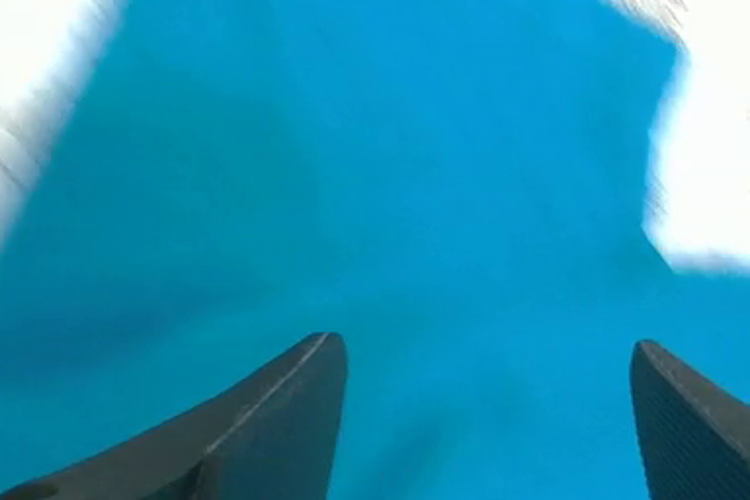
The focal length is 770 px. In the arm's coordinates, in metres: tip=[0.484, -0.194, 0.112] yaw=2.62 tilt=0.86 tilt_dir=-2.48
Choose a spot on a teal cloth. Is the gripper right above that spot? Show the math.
Teal cloth: at (358, 122)
Spot straight below the gripper: (366, 292)
Gap right in the image: about -0.002 m
Gap up in the image: about 0.050 m
Image right, in the arm's axes = (cos(yaw), sin(yaw)) = (cos(2.62), sin(2.62)) = (-0.867, 0.498)
Image up, in the arm's axes = (-sin(yaw), cos(yaw)) = (-0.498, -0.867)
Move = gap right * image right + gap up * image up = -0.002 * (-0.867, 0.498) + 0.050 * (-0.498, -0.867) = (-0.023, -0.044) m
Target = tip + move = (0.484, -0.194) + (-0.023, -0.044) = (0.461, -0.238) m
Length of the move = sqrt((-0.023)^2 + (-0.044)^2) = 0.050 m
Lined up (within 0.02 m)? 0.050 >= 0.02, so no
